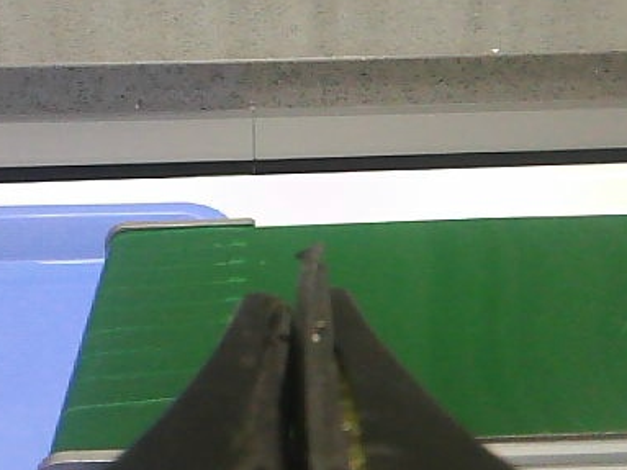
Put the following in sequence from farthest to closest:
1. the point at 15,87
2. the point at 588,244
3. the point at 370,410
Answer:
1. the point at 15,87
2. the point at 588,244
3. the point at 370,410

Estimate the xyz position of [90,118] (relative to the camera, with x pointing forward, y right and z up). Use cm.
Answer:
(57.6, -16.2, 8.4)

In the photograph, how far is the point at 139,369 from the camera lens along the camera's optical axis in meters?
0.35

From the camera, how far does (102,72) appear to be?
55.5cm

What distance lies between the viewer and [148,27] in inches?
24.17

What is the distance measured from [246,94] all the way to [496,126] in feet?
0.62

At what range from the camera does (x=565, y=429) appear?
321 mm

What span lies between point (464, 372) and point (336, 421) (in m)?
0.27

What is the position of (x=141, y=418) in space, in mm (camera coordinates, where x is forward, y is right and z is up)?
(326, -68, -72)

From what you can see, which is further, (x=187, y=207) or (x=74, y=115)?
(x=74, y=115)

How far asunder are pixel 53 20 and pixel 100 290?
325 millimetres

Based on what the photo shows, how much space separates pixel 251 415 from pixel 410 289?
0.31m

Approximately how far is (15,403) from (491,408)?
23.8 cm

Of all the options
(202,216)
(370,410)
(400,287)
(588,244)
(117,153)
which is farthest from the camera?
(117,153)

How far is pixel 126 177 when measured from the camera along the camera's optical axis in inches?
23.95

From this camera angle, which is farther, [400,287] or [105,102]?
[105,102]

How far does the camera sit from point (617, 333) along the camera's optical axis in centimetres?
36.8

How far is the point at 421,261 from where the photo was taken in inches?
16.21

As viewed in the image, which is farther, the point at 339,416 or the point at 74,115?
the point at 74,115

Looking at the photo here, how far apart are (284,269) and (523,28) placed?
333mm

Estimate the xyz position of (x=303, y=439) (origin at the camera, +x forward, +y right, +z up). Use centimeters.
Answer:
(9.5, -0.1, -2.3)

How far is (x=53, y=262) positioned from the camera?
20.08 inches

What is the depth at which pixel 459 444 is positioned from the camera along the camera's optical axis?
78mm
